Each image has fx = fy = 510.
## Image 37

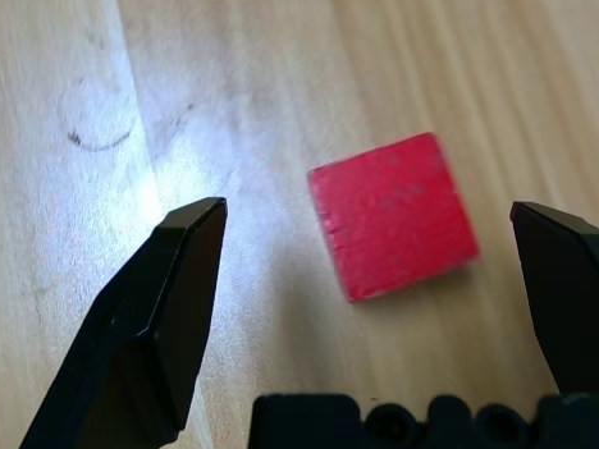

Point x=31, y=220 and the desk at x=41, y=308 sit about 3.2 centimetres from each other.
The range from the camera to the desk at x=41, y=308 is 17.8 centimetres.
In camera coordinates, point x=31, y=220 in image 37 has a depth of 18.4 centimetres.
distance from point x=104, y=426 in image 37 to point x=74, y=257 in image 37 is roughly 12.0 centimetres
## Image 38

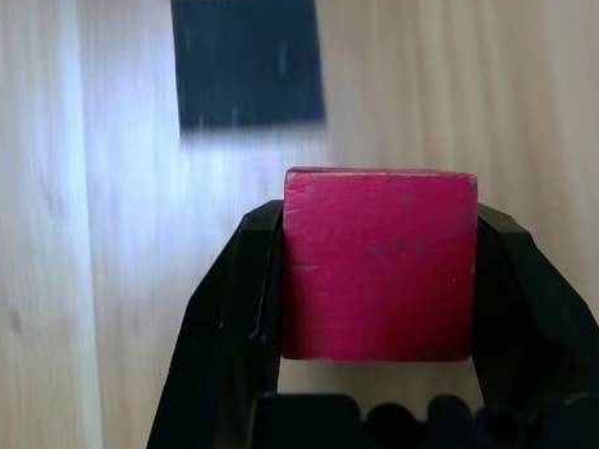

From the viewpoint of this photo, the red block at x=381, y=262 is 11.1 centimetres away.
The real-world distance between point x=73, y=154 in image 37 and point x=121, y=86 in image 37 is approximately 3.0 centimetres.
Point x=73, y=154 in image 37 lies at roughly 18.7 centimetres from the camera.
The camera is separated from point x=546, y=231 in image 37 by 10.9 centimetres.
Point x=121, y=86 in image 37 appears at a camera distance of 19.0 centimetres.
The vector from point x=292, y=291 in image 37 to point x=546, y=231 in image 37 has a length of 9.0 centimetres.
